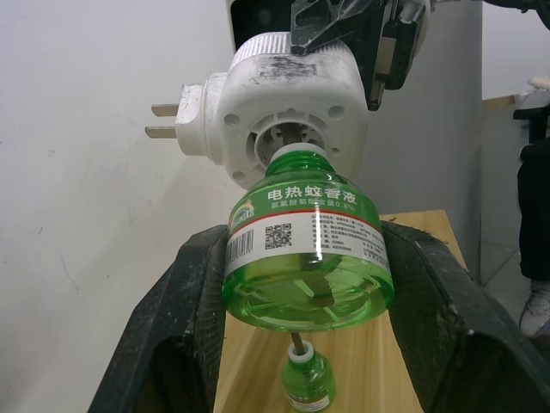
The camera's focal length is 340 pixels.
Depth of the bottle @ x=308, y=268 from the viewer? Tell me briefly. 6.9 centimetres or so.
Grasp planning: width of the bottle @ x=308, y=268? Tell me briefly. I'd say 3.8 centimetres.
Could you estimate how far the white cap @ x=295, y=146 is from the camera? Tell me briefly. Somewhere near 9.4 centimetres.
